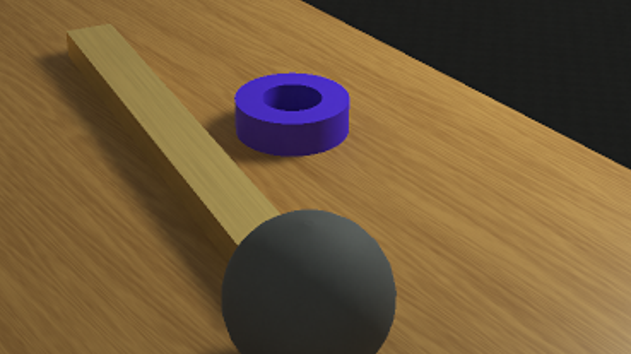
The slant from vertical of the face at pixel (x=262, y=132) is 0 deg.
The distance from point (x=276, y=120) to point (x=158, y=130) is 60 mm.
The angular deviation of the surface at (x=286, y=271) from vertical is 51 deg.
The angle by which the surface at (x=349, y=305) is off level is 63 deg.
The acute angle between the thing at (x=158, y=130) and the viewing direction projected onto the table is 27 deg.
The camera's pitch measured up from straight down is 60 deg.
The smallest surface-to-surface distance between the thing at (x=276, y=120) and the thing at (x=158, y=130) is 23 mm.
